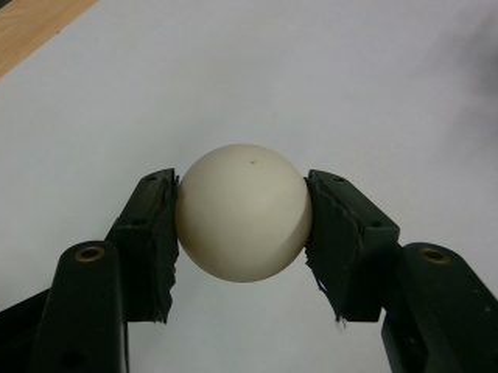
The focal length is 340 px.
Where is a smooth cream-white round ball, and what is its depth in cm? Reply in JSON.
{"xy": [243, 205], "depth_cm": 8.2}
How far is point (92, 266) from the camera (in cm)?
6.6
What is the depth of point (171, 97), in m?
0.303
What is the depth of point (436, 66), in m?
0.318
